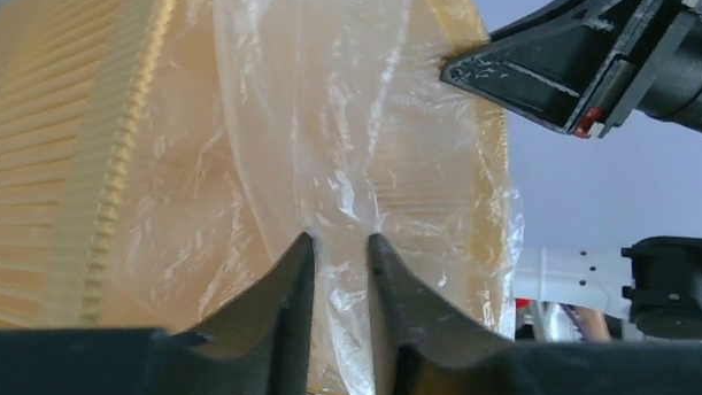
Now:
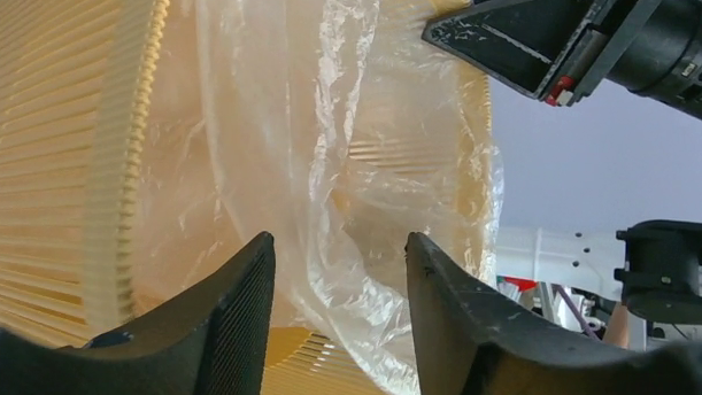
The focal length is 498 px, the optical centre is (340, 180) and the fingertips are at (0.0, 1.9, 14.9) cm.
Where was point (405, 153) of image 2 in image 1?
[418, 194]
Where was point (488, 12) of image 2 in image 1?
[510, 48]
